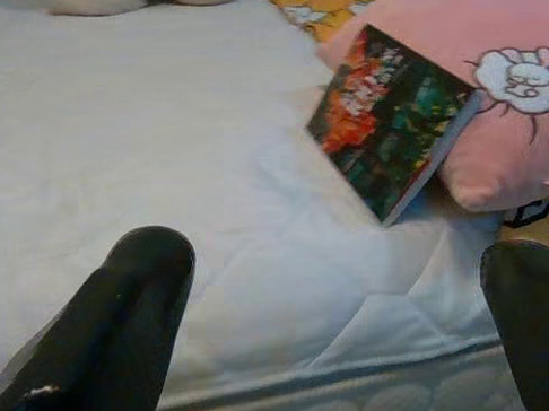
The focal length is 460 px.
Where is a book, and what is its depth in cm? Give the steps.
Position in the image: (388, 122)
Opposite edges: (344, 174), (428, 61)
Span in the image = √((428 - 344)² + (174 - 61)²) = 141 px
Actual span ≈ 13.6 cm
Depth = focal length · actual span / span in the image = 460 · 13.6 / 141 = 44.4 cm
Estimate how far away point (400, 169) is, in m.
0.414
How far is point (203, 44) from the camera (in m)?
0.899
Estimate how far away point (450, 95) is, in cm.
38.2
